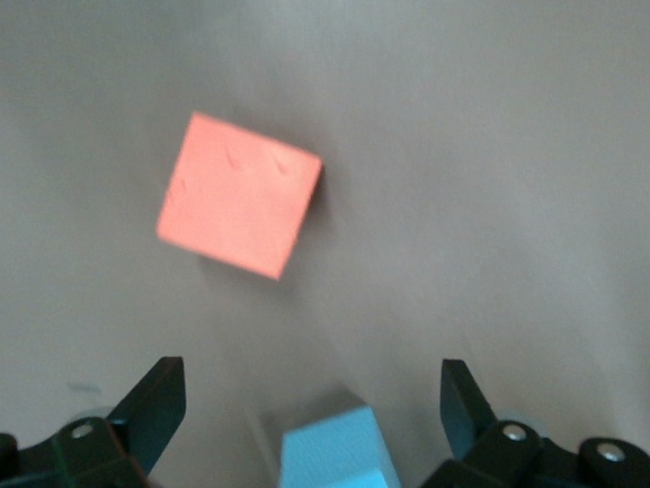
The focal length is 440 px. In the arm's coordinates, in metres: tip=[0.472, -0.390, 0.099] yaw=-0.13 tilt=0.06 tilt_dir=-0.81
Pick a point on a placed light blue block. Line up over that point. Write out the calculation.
Placed light blue block: at (338, 451)
Where the gripper would land: (316, 301)
Gap right in the picture ≈ 0.011 m
Gap up in the picture ≈ -0.082 m
Picture right, in the arm's axes = (cos(yaw), sin(yaw)) = (cos(-0.13), sin(-0.13)) = (0.992, -0.130)
Picture up, in the arm's axes = (-sin(yaw), cos(yaw)) = (0.130, 0.992)
Move = gap right · picture right + gap up · picture up = 0.011 · (0.992, -0.130) + (-0.082) · (0.130, 0.992) = (0.000, -0.083) m
Goal = tip + move = (0.472, -0.390) + (0.000, -0.083) = (0.472, -0.473) m
Distance to move = √(0.000² + (-0.083)²) = 0.083 m
Lined up to begin with (within 0.02 m)? 0.083 ≥ 0.02, so no
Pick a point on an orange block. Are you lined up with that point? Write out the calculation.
Orange block: at (242, 184)
Where the gripper would land: (316, 301)
Gap right in the picture ≈ -0.030 m
Gap up in the picture ≈ 0.076 m
Picture right, in the arm's axes = (cos(yaw), sin(yaw)) = (cos(-0.13), sin(-0.13)) = (0.992, -0.130)
Picture up, in the arm's axes = (-sin(yaw), cos(yaw)) = (0.130, 0.992)
Move = gap right · picture right + gap up · picture up = -0.030 · (0.992, -0.130) + 0.076 · (0.130, 0.992) = (-0.020, 0.079) m
Goal = tip + move = (0.472, -0.390) + (-0.020, 0.079) = (0.452, -0.311) m
Distance to move = √((-0.020)² + 0.079²) = 0.081 m
Lined up (within 0.02 m)? 0.081 ≥ 0.02, so no
